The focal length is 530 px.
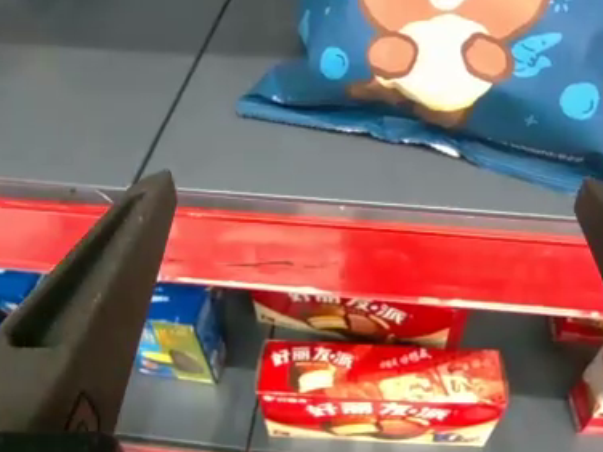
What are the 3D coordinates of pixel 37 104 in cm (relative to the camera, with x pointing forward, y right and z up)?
(32.2, -15.7, 7.3)

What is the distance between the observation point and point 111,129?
301 mm

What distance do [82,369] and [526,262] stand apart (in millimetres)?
219

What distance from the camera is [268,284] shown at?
278 millimetres

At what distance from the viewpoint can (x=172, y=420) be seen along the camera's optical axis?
2.004ft

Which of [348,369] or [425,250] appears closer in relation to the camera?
[425,250]

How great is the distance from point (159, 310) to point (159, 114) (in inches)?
11.53

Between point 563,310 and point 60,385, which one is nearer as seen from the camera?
point 60,385

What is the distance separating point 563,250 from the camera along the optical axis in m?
0.240

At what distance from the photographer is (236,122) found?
0.981 feet

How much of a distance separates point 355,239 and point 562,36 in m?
0.139

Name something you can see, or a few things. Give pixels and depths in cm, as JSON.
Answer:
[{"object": "chip bag", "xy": [465, 39], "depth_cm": 24.4}]

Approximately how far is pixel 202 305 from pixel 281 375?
11.2cm

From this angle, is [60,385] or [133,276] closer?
[60,385]

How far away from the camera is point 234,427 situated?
60.1 centimetres

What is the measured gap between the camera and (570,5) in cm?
23.5

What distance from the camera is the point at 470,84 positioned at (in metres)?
0.248

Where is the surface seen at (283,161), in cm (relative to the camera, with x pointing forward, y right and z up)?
(27.6, -0.9, 3.4)
